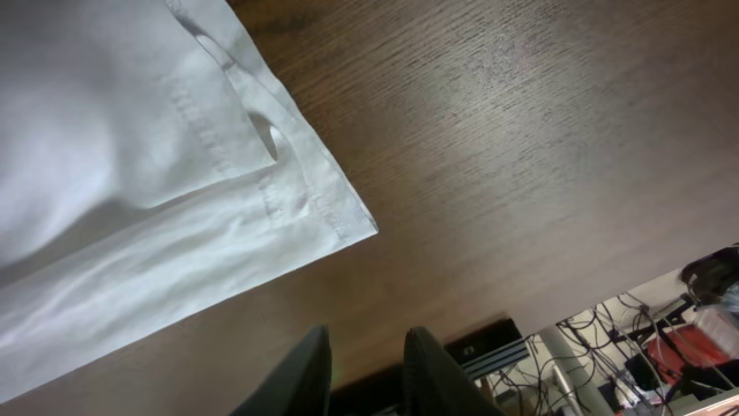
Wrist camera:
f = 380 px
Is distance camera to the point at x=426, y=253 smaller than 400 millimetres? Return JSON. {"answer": true}
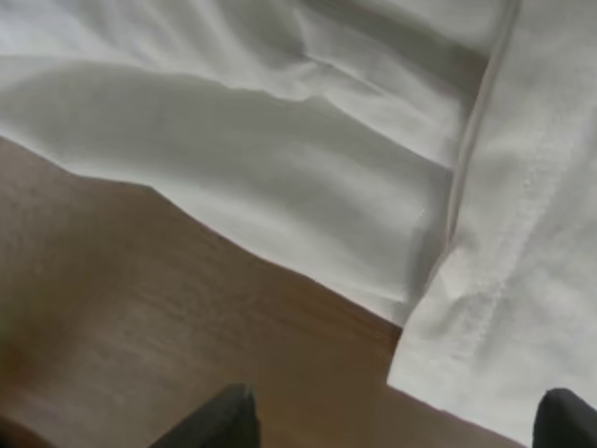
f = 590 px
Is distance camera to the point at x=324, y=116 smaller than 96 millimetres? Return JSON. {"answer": false}
